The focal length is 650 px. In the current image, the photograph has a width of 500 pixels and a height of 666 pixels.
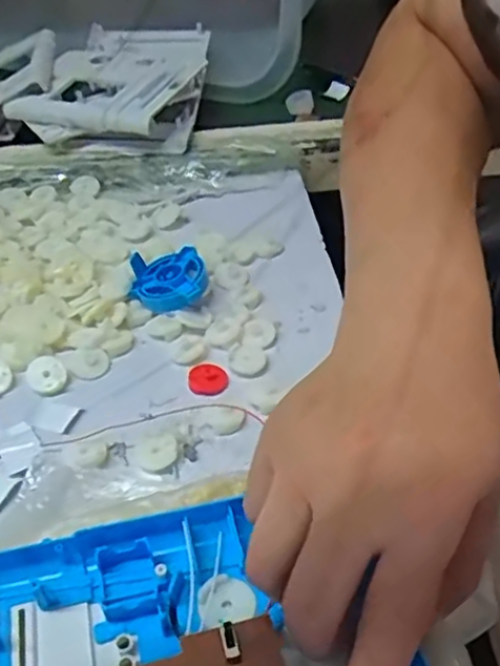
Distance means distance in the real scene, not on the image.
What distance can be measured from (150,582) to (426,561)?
0.387ft

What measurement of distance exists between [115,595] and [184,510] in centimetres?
4.4

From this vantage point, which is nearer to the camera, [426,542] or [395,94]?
[426,542]

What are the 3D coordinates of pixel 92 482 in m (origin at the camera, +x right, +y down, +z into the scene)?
(-0.079, 0.075, 0.321)

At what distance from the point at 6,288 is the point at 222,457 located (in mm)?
198

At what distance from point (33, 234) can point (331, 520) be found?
387mm

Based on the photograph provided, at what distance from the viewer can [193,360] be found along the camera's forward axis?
402 mm

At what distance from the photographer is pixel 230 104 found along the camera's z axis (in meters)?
0.633

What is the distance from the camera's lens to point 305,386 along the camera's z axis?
241 millimetres

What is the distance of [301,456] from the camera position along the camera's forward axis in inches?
8.65

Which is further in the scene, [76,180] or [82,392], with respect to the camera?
[76,180]

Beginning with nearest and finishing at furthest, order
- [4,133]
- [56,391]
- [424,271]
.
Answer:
[424,271]
[56,391]
[4,133]

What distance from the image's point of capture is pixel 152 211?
0.529 meters

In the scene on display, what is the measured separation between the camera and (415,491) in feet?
0.659

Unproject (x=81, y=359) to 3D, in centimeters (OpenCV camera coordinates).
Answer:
(-10.4, 1.7, 40.3)

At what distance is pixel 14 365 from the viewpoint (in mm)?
399

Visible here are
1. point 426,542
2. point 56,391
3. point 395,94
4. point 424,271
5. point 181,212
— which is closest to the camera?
point 426,542

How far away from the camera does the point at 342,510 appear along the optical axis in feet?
0.670

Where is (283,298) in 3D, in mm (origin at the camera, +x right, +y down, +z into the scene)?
(23, -22, 445)

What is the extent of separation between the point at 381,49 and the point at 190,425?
23.6cm

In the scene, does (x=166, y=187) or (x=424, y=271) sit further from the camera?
(x=166, y=187)

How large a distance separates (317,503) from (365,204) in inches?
5.87

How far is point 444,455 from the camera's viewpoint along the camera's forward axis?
20.4cm
